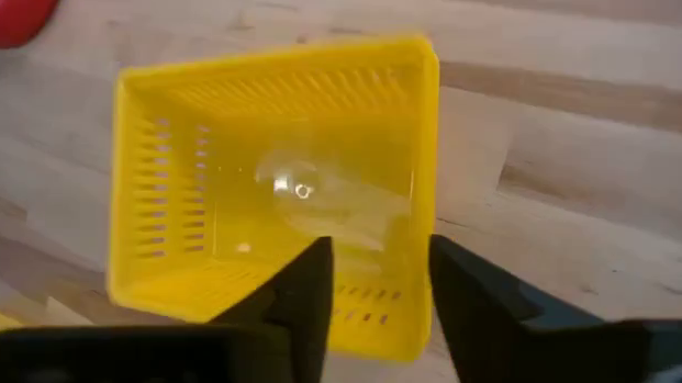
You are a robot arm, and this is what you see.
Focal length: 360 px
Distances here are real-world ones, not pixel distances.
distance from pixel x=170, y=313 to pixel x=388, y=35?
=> 0.170 m
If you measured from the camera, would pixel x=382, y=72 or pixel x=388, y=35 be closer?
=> pixel x=382, y=72
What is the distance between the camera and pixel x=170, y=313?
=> 0.145 m
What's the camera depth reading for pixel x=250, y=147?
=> 0.204 m
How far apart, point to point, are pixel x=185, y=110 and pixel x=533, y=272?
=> 0.191 m
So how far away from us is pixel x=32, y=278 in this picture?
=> 0.289 m
